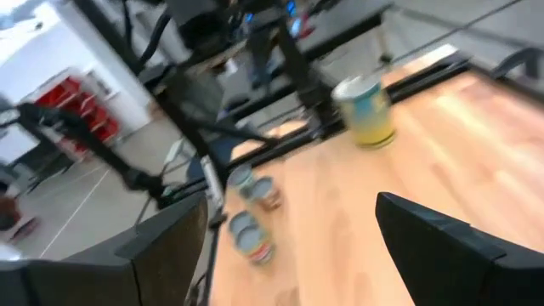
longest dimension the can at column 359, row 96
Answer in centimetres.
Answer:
about 11.3 cm
